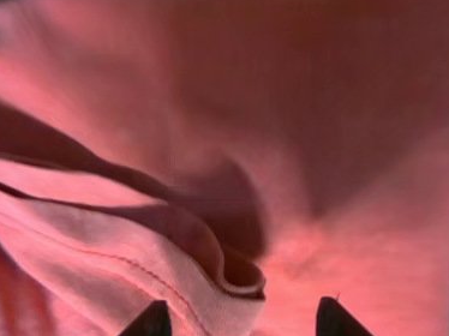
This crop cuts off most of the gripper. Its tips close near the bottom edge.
How far should I advance the hand so its fingertips are level with the red cloth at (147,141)?
=> Approx. 6.0 cm.
Up or down, in the image from the gripper's camera, to point the fingers at the red cloth?
=> Up, in the image.
Is the gripper to the left of the red cloth in the image?
=> Nope
